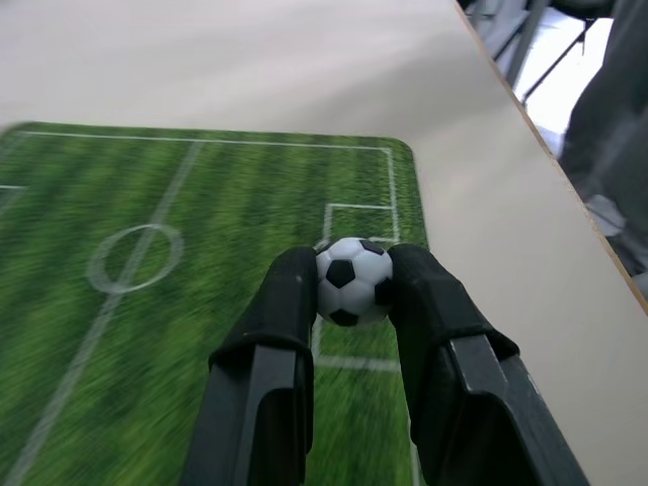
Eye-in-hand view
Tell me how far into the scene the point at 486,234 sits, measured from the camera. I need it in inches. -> 7 in
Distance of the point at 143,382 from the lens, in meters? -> 0.13 m
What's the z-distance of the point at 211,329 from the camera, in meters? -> 0.14 m
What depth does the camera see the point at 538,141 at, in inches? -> 9 in
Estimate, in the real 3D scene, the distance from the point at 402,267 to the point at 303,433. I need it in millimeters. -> 39 mm
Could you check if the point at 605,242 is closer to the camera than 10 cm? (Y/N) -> N
